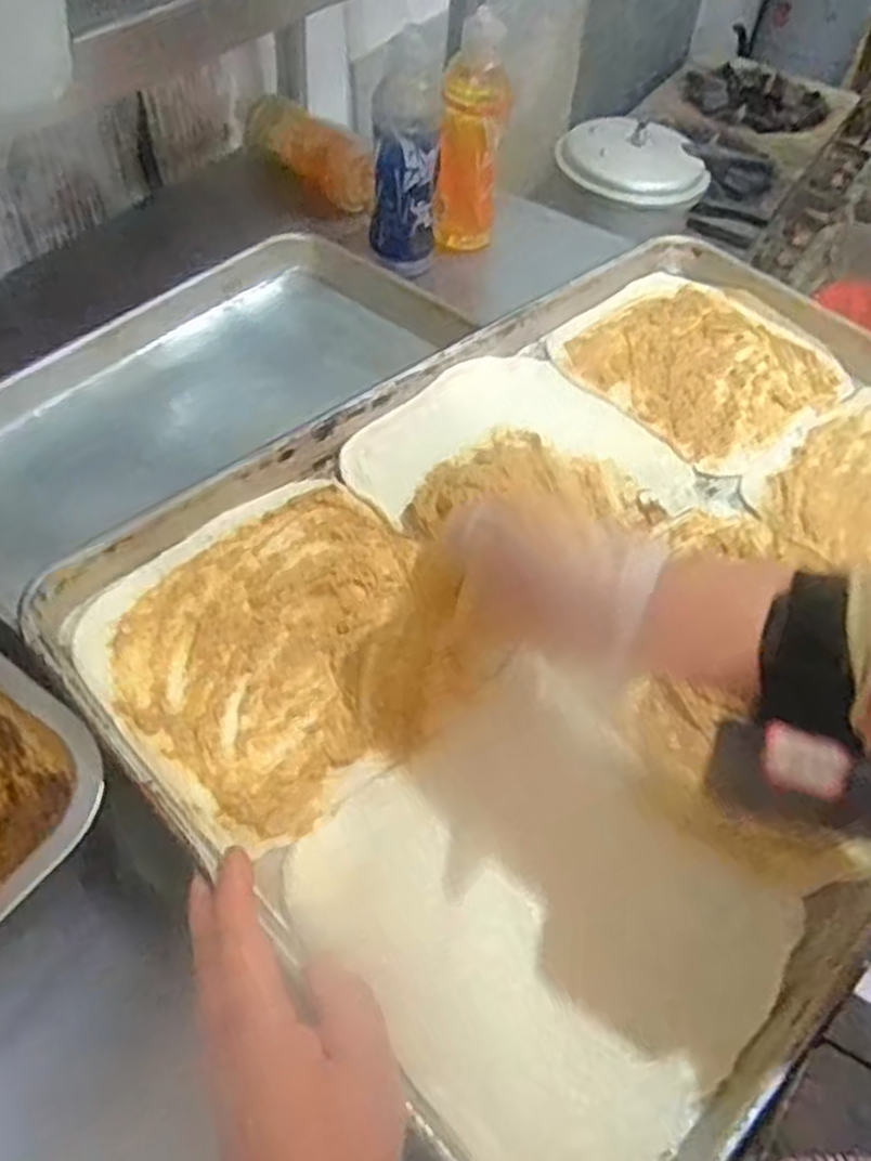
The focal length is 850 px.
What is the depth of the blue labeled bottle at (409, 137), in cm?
86.0
